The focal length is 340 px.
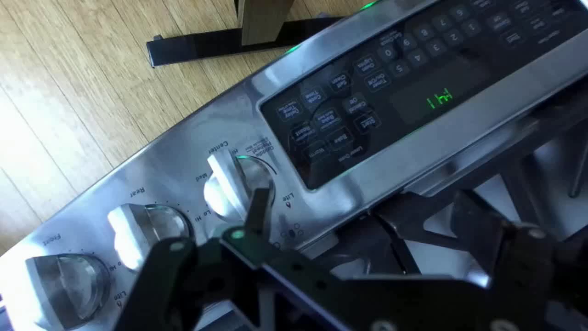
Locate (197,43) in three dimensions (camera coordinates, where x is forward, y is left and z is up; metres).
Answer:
(1.074, 0.315, 0.394)

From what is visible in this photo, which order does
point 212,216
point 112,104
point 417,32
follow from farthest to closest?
point 112,104
point 417,32
point 212,216

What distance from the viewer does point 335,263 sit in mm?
244

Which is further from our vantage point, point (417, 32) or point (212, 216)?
point (417, 32)

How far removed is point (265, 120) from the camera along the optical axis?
10.41 inches

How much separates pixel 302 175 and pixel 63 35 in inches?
45.68

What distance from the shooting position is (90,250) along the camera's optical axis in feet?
0.81

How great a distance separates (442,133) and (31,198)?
49.87 inches

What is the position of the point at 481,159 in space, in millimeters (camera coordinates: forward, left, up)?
(262, -144, 6)

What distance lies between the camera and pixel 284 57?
0.898ft

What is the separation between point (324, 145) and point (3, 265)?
25.5 cm

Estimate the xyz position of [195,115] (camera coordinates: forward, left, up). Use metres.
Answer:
(0.266, 0.080, 0.041)

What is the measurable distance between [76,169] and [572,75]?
4.085 feet

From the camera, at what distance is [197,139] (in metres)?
0.26

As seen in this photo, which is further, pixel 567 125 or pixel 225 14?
pixel 225 14

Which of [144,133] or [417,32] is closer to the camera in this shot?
[417,32]

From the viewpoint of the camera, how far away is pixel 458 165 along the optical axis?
263 millimetres

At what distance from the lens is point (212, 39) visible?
108.1 centimetres

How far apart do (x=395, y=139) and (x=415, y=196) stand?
46 mm

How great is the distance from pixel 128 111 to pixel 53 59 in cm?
26.5

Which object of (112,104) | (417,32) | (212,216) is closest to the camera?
(212,216)

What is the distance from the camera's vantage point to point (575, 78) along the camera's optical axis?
272mm

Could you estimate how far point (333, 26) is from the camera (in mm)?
279
